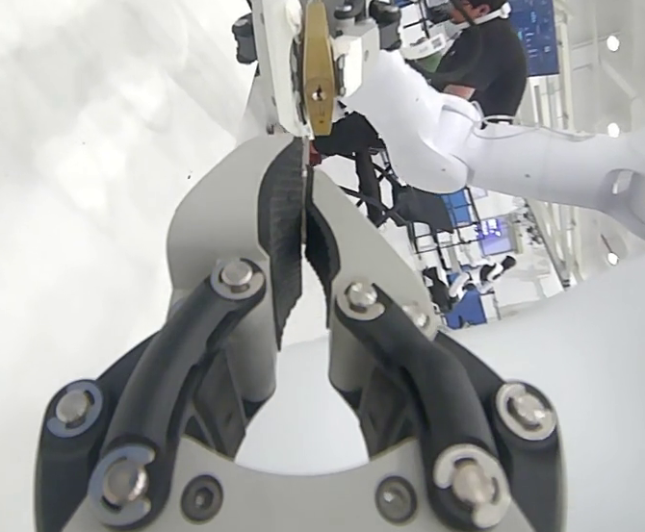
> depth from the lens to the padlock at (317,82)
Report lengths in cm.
17.0 cm
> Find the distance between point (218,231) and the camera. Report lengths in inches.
3.8 in
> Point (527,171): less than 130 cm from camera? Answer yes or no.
Yes
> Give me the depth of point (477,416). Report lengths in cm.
7.5 cm
